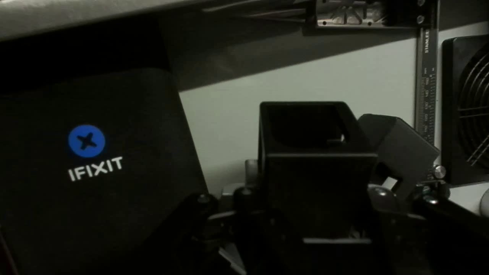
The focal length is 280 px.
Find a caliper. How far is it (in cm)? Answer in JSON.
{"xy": [426, 88], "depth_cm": 23.8}
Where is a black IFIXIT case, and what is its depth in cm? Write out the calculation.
Pixel: (91, 152)
Opposite edges: (75, 78), (115, 260)
Size in pixels = √((115 - 75)² + (260 - 78)²) = 186 px
Actual size ≈ 12.2 cm
Depth = focal length × actual size / size in pixels = 280 × 12.2 / 186 = 18.4 cm
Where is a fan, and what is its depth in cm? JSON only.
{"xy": [471, 110], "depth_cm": 24.2}
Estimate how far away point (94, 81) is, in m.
0.169
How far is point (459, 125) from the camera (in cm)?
24.3
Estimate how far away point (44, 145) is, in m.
0.170
